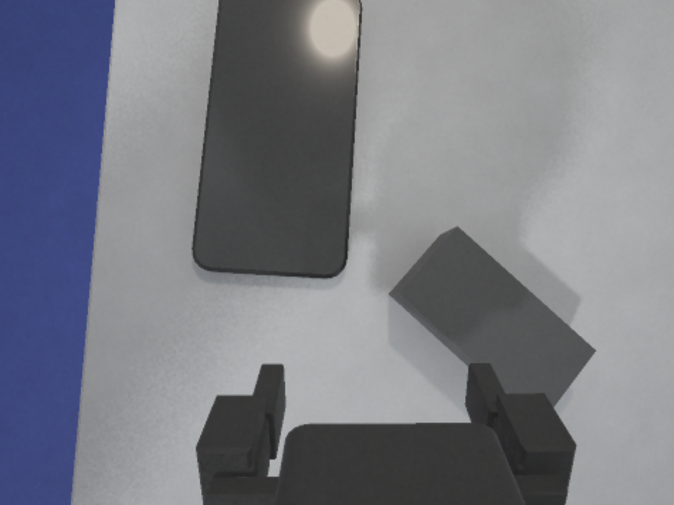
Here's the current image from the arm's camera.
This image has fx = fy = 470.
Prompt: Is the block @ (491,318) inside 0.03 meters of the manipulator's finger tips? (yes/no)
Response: No

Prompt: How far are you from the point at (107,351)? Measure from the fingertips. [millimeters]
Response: ~133 millimeters

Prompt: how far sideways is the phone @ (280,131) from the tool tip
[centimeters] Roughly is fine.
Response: Left 4 centimeters

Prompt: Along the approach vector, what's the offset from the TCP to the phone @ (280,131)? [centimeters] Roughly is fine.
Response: ~10 centimeters

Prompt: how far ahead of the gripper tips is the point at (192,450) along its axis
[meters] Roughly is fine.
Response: ~0.04 meters

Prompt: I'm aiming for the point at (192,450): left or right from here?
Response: Left

